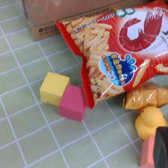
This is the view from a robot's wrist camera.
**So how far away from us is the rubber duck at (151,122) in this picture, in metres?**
The rubber duck at (151,122) sits about 0.310 metres away.

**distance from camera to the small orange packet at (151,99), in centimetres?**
I'd say 32.3 centimetres.

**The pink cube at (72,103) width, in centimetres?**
The pink cube at (72,103): about 3.8 centimetres.

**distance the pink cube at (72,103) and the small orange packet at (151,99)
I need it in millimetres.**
117 millimetres or so.

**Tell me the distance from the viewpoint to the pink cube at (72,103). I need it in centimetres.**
It's 31.1 centimetres away.

